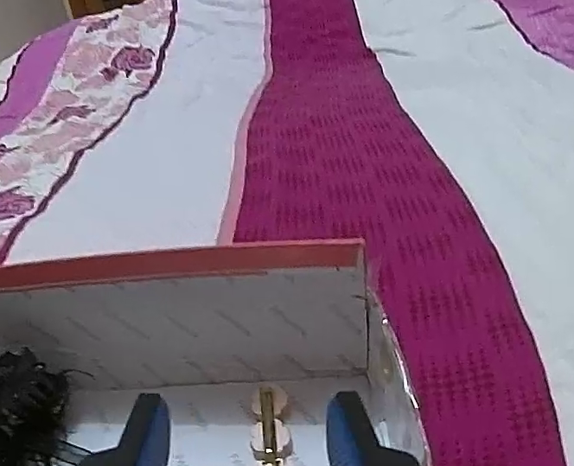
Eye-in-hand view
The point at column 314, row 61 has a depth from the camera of 84.7 cm.
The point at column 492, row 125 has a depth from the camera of 50.1 cm.
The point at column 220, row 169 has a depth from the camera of 50.0 cm.
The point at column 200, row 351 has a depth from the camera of 25.3 cm.
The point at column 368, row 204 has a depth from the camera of 39.9 cm.
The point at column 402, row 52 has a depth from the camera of 84.3 cm.
